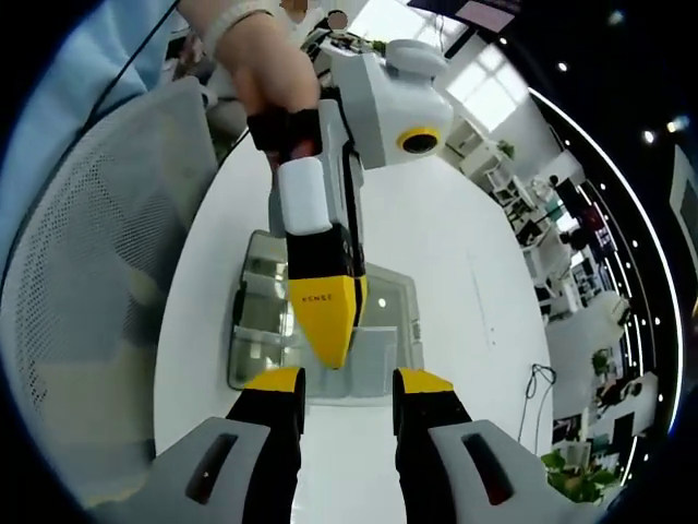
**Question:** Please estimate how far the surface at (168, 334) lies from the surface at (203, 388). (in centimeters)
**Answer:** 6.6cm

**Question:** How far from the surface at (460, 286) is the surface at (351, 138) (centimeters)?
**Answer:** 43.7cm

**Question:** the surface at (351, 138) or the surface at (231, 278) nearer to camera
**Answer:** the surface at (351, 138)

